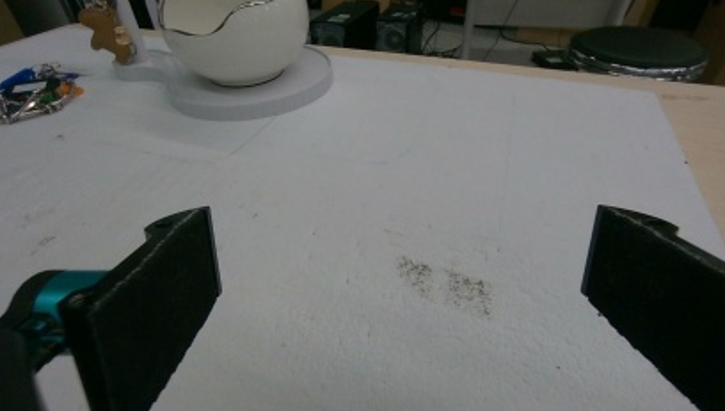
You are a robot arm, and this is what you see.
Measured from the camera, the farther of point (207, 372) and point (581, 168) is point (581, 168).
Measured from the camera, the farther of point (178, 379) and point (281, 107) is point (281, 107).
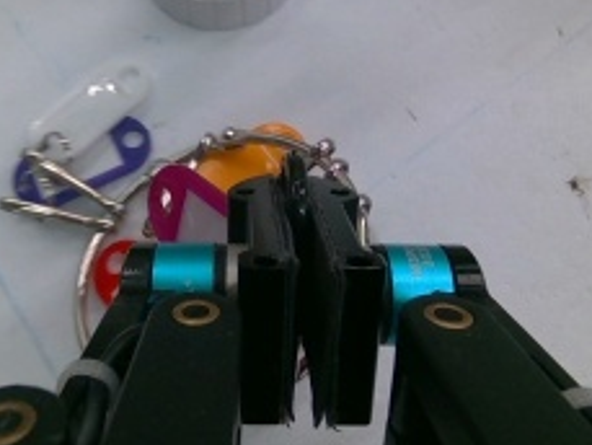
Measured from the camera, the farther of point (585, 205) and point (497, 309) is point (585, 205).
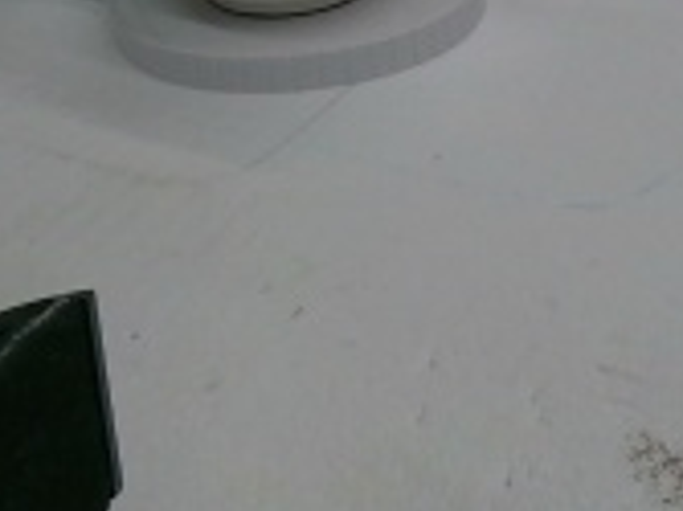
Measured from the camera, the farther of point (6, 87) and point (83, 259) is point (6, 87).
